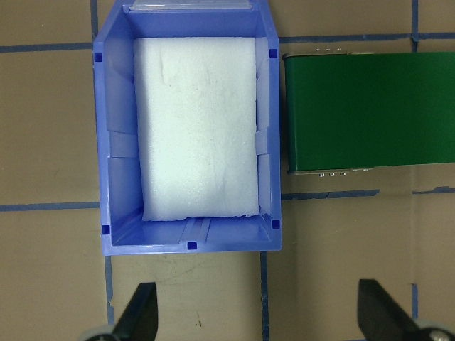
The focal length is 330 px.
Identify whether the blue bin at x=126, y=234 is left or right of the gripper in the image. Tell me briefly.
Easy: left.
is the white foam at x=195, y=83 left of the jaws
(yes/no)
Yes.
How much farther forward along the approach axis is the white foam than the fingertips? Tell me briefly.
About 32.6 cm along the axis.
In the picture from the camera on the wrist, what's the up/down difference between the white foam and the gripper's direction line? Tell me briefly.
About 14.7 cm up.
Tell me whether the jaws would still fall short of the blue bin once pushed 10 cm along their axis. (yes/no)
Yes.
